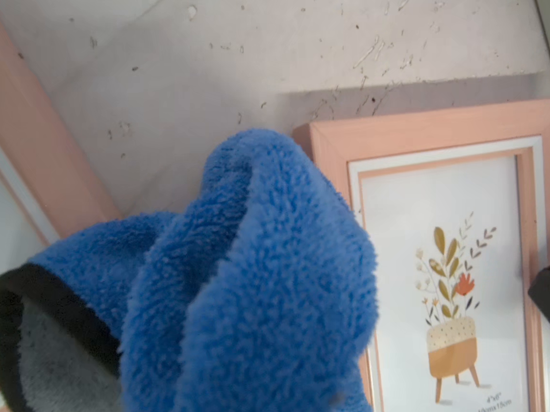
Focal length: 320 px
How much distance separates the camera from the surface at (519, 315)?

18cm

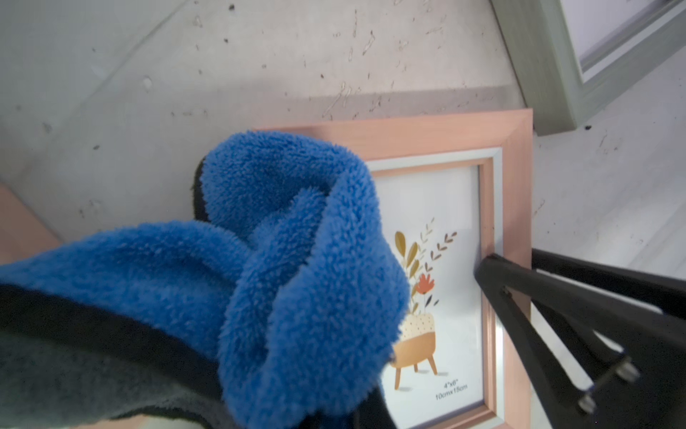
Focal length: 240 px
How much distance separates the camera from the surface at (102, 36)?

9cm

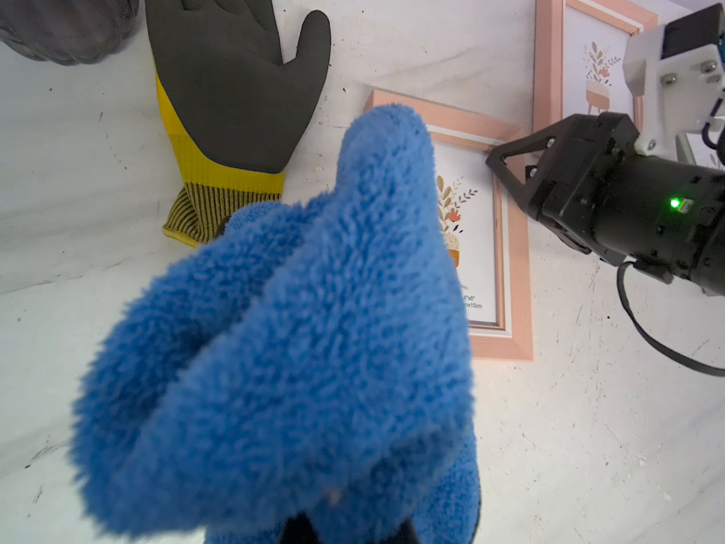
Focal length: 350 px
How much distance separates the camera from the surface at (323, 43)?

26cm

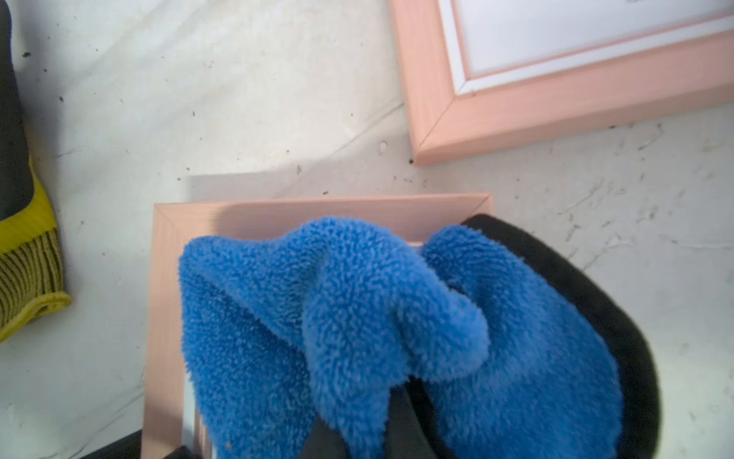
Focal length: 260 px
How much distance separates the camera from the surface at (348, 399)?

7cm

